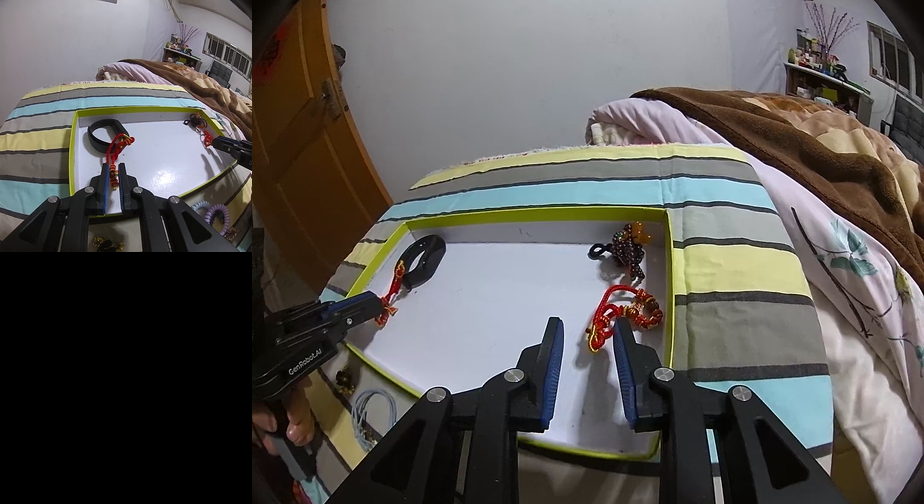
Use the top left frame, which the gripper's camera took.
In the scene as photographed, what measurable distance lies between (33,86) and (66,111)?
100.2 centimetres

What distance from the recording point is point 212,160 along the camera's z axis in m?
0.177

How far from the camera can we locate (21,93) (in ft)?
2.492

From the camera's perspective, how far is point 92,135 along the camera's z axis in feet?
0.535

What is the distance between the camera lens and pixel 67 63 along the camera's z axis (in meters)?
0.960

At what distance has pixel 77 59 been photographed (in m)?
1.016

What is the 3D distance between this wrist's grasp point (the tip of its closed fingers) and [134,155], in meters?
0.047

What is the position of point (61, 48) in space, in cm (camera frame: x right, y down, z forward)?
(-57.5, -74.2, 82.2)

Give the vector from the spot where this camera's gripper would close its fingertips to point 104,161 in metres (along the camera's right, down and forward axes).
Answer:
(-0.017, 0.002, 0.026)

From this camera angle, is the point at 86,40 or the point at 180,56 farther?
the point at 180,56

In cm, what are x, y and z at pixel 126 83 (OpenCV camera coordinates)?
(0.2, -13.9, 37.0)

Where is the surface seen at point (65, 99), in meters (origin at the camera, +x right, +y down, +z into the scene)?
(-0.148, -0.068, 0.262)

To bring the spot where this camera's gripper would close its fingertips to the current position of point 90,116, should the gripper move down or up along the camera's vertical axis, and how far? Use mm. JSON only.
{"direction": "up", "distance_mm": 60}

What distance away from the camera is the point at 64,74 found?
3.313 feet

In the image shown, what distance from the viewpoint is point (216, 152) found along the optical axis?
0.194 m

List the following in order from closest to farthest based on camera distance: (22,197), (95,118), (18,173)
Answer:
(22,197), (18,173), (95,118)

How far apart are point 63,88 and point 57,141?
0.686 ft

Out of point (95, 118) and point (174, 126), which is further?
point (174, 126)

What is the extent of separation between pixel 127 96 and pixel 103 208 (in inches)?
10.86

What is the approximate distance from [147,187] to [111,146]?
2.75 inches

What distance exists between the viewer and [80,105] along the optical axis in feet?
0.819

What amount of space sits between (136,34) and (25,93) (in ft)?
5.094

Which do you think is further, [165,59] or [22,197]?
[165,59]

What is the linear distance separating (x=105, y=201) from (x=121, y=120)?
15.7 cm

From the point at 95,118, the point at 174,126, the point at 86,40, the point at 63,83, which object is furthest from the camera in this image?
the point at 86,40

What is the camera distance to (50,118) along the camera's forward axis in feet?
0.670

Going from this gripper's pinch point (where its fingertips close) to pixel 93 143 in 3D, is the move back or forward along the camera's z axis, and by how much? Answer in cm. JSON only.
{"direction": "forward", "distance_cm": 3.3}
